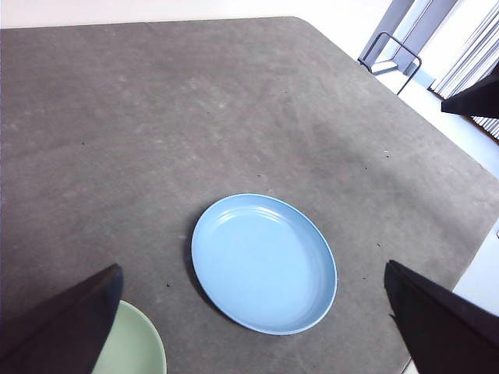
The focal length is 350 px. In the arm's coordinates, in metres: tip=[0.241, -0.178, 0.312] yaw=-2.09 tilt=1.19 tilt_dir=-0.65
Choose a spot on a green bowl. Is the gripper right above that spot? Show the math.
Green bowl: at (132, 351)
Spot straight below the gripper: below the image
Gap right in the image ≈ -0.041 m
Gap up in the image ≈ 0.072 m
Image right, in the arm's axes = (cos(yaw), sin(yaw)) = (cos(-2.09), sin(-2.09)) = (-0.496, -0.868)
Image up, in the arm's axes = (-sin(yaw), cos(yaw)) = (0.868, -0.496)
Move = gap right × image right + gap up × image up = -0.041 × (-0.496, -0.868) + 0.072 × (0.868, -0.496) = (0.083, 0.000) m
Goal = tip + move = (0.241, -0.178) + (0.083, 0.000) = (0.324, -0.178) m
Distance to move = √(0.083² + 0.000²) = 0.083 m
Lined up (within 0.02 m)? 0.083 ≥ 0.02, so no
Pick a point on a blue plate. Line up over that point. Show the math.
Blue plate: at (263, 261)
Spot straight below the gripper: below the image
Gap right in the image ≈ 0.096 m
Gap up in the image ≈ 0.206 m
Image right, in the arm's axes = (cos(yaw), sin(yaw)) = (cos(-2.09), sin(-2.09)) = (-0.496, -0.868)
Image up, in the arm's axes = (-sin(yaw), cos(yaw)) = (0.868, -0.496)
Move = gap right × image right + gap up × image up = 0.096 × (-0.496, -0.868) + 0.206 × (0.868, -0.496) = (0.131, -0.186) m
Goal = tip + move = (0.241, -0.178) + (0.131, -0.186) = (0.372, -0.364) m
Distance to move = √(0.131² + (-0.186)²) = 0.228 m
Lined up already (within 0.02 m)? 0.228 ≥ 0.02, so no
